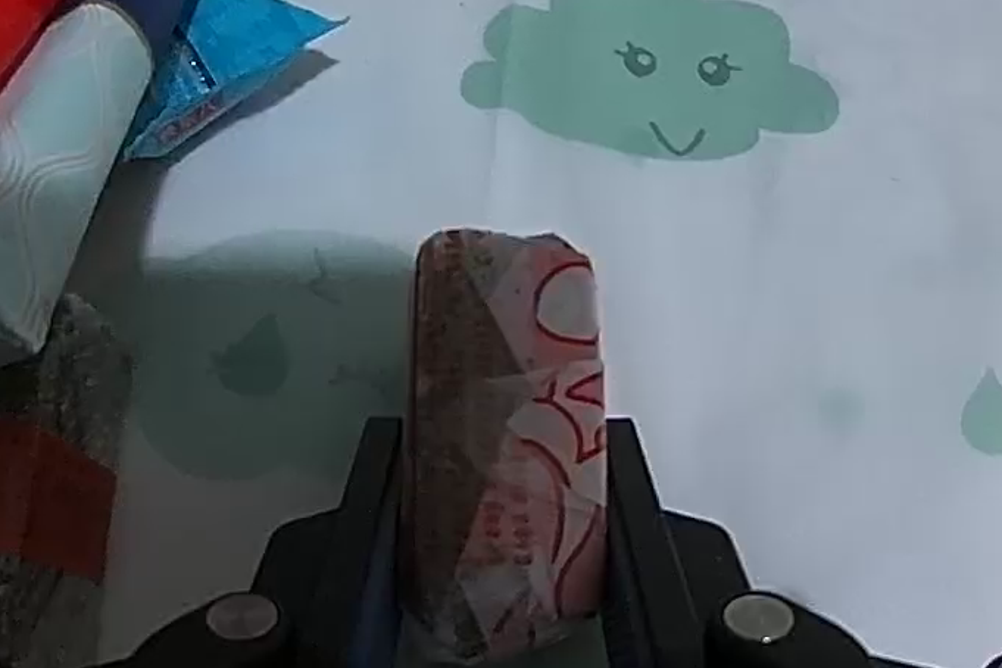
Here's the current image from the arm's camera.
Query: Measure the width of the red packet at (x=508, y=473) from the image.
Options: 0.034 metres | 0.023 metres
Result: 0.023 metres
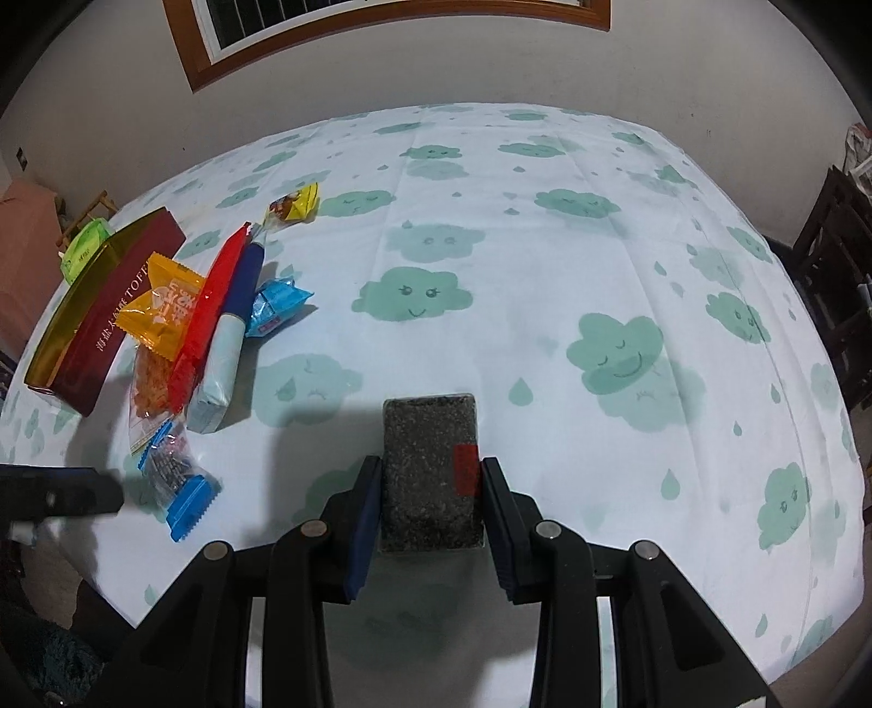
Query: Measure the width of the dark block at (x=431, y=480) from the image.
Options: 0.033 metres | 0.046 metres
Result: 0.033 metres
